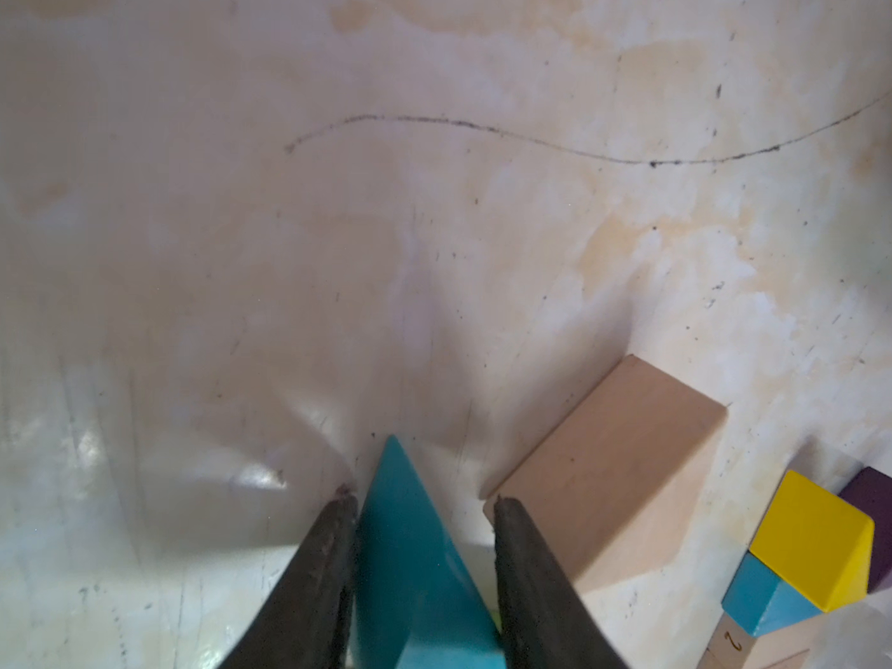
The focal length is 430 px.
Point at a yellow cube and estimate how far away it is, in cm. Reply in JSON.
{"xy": [814, 534], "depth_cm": 17.5}
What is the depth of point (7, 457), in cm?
6.6
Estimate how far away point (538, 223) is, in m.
0.095
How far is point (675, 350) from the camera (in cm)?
12.9
